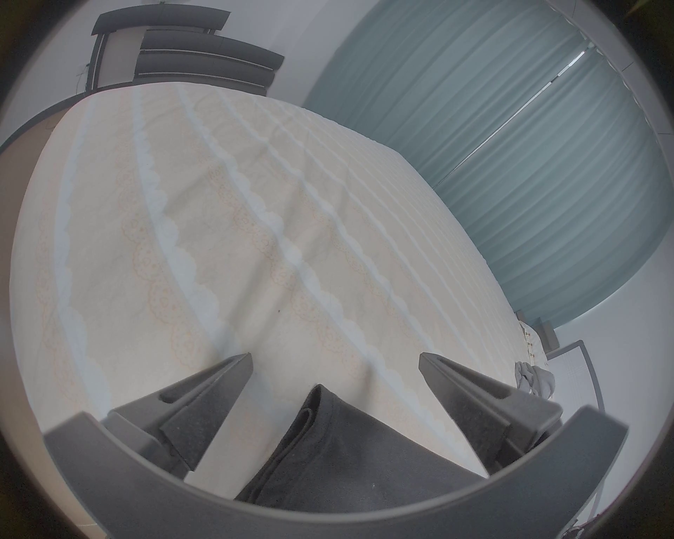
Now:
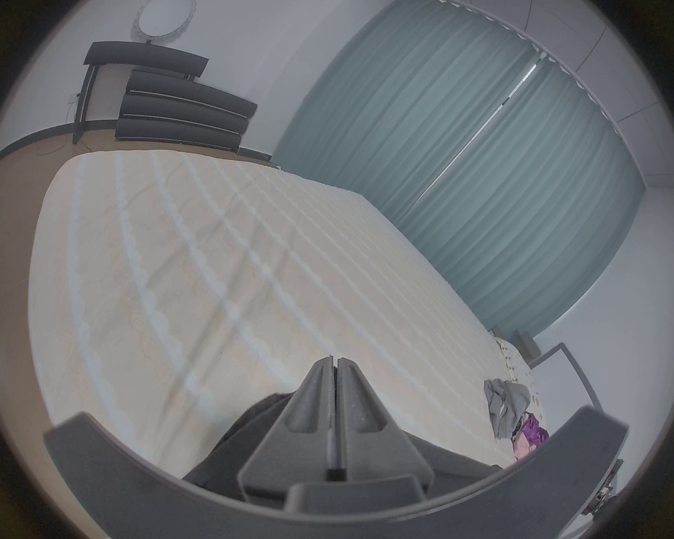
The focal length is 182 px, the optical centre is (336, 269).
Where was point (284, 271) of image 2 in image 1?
[346, 211]
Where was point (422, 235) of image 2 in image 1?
[459, 204]
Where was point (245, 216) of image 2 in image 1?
[293, 147]
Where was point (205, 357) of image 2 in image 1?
[255, 317]
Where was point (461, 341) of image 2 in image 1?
[498, 318]
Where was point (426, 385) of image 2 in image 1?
[479, 359]
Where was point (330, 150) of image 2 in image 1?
[363, 104]
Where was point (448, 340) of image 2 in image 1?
[489, 315]
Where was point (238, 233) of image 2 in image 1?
[288, 162]
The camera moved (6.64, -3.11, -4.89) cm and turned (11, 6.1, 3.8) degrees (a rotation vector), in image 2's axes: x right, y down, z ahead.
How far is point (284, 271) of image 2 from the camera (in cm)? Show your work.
Same point in image 1: (346, 211)
Lens distortion: small
Corrected for the turn = (346, 211) rotated by (-11, -6.1, -3.8) degrees = (324, 248)
Parallax in x = 324 - 284 = 40 px
Pixels from centre = 324 - 336 = -12 px
Depth = (focal length * move right - pixels from centre * move ahead) / parallax = (182 * 6.64 - (-12) * (-4.89)) / 40 = (1208.48 - 58.68) / 40 = 1149.8 / 40 = 28.7 cm
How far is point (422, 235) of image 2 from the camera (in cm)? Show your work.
Same point in image 1: (459, 204)
Lens distortion: too large to triangulate
Estimated depth ≈ 140.4 cm
